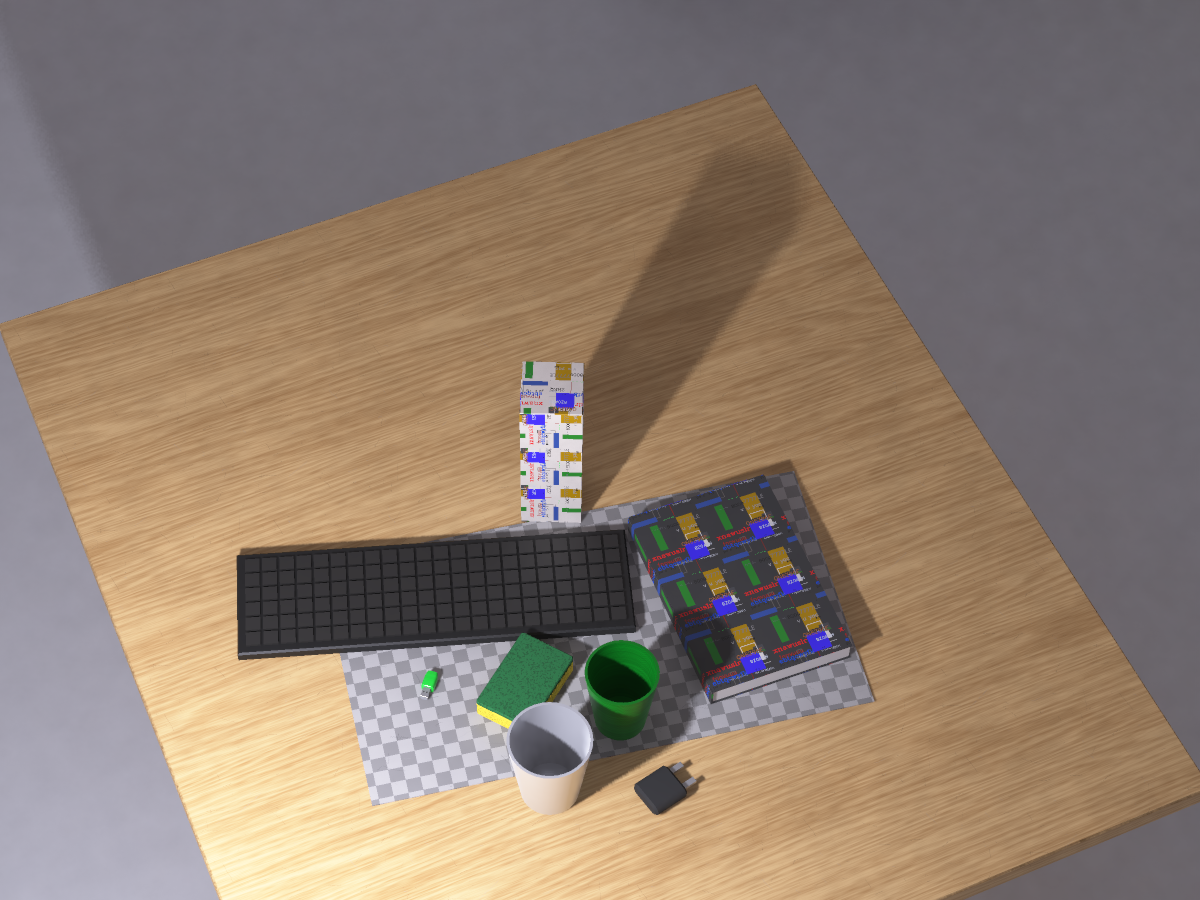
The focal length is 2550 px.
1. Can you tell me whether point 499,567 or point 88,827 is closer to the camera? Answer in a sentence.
Point 499,567 is nearer.
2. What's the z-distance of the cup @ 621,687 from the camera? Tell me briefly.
Close to 2.74 m.
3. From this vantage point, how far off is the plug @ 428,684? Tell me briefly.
About 2.75 m from the camera.
